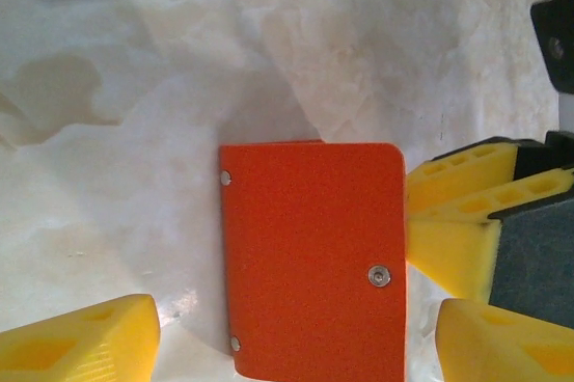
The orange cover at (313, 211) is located 6.5 cm from the end effector's fingertips.
